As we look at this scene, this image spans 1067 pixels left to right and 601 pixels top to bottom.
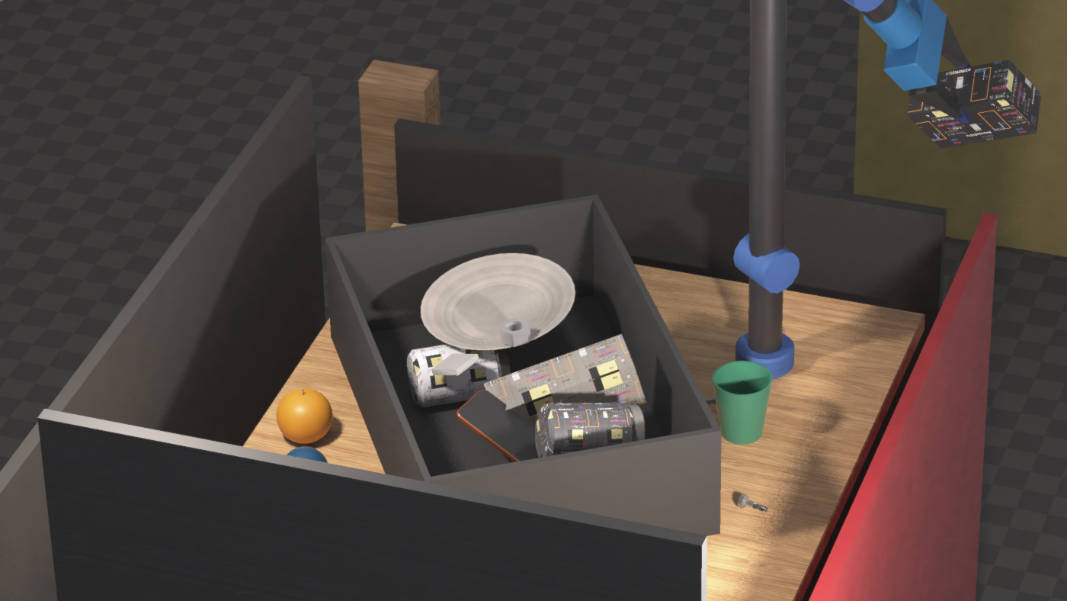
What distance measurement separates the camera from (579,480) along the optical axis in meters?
5.13

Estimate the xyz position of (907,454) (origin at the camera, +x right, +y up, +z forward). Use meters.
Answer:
(0.494, -0.203, 5.184)

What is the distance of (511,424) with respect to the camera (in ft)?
17.28

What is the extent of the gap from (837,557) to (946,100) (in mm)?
855

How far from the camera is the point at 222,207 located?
5.55m

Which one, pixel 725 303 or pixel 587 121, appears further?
pixel 587 121

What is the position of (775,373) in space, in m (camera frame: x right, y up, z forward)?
(0.341, -0.103, 5.522)

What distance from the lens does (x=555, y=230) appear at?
562.9 cm

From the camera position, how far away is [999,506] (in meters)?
6.54

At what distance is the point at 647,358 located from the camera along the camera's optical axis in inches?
214.39

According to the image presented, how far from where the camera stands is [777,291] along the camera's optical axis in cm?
545.4

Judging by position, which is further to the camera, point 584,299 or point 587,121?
point 587,121

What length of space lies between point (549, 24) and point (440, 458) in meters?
2.62

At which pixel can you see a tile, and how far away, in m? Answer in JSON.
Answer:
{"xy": [455, 364], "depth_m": 5.400}

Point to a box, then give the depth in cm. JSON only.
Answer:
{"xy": [985, 104], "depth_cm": 549.5}

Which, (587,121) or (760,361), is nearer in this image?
(760,361)

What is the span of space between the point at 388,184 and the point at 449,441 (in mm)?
1459

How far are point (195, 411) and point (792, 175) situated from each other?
2.10 m

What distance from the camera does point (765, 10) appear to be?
17.084 feet
